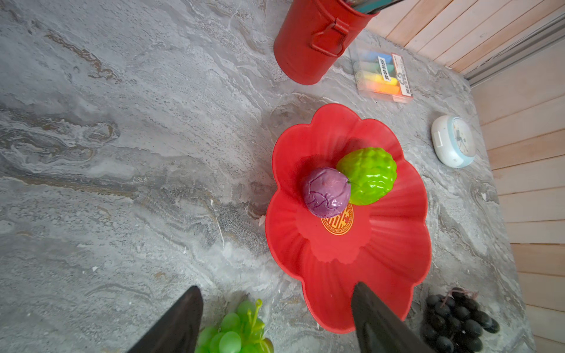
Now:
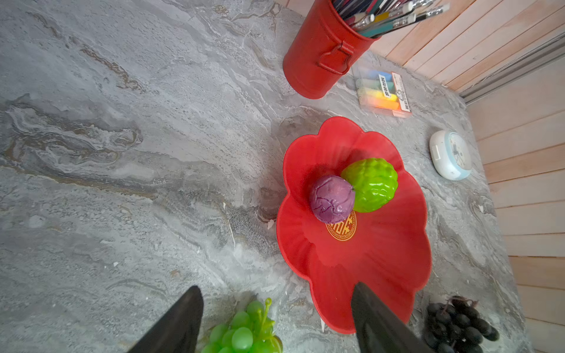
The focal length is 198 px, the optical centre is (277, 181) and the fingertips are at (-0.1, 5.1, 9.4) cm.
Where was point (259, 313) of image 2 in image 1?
[249, 314]
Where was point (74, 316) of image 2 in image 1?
[51, 325]
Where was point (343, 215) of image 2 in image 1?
[338, 209]
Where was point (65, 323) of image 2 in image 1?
[42, 332]
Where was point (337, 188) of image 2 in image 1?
[331, 181]
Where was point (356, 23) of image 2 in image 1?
out of view
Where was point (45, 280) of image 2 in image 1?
[17, 289]
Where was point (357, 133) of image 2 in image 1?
[354, 121]
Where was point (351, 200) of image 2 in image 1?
[346, 193]
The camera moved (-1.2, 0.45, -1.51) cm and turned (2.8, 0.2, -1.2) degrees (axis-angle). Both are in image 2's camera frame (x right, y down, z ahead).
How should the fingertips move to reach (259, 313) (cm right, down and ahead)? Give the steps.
In image 1: (249, 314)
Lens distortion: small
Without the rotation = (249, 314) rotated by (-2.8, -0.2, 1.2) degrees = (244, 328)
Shift in x = 244 - 259 = -15 px
Pixels from centre = 244 - 277 = -33 px
Depth = (focal length · move right - pixels from centre · move ahead) / shift = (198 · (-1.2) - (-33) · (-1.51)) / (-15) = (-237.6 - 49.83) / (-15) = -287.43 / (-15) = 19.2 cm
Right of the camera ≈ -1.7 cm
Down from the camera ≈ 11.9 cm
From the fingertips = (right, down, depth) - fingertips = (-1.7, 11.9, 19.2) - (-0.1, 5.1, 9.4) = (-1.6, 6.8, 9.8) cm
If I closed now, would that point be between the fingertips? no
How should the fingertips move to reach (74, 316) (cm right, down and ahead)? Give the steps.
In image 1: (51, 325)
Lens distortion: small
Without the rotation = (51, 325) rotated by (-2.8, -0.2, 1.2) degrees = (38, 336)
Shift in x = 38 - 74 = -36 px
Pixels from centre = 38 - 277 = -239 px
Depth = (focal length · move right - pixels from centre · move ahead) / shift = (198 · (-1.2) - (-239) · (-1.51)) / (-36) = (-237.6 - 360.89) / (-36) = -598.49 / (-36) = 16.6 cm
Right of the camera ≈ -17.1 cm
Down from the camera ≈ 10.6 cm
From the fingertips = (right, down, depth) - fingertips = (-17.1, 10.6, 16.6) - (-0.1, 5.1, 9.4) = (-17.0, 5.5, 7.2) cm
If I closed now, would that point be between the fingertips? no
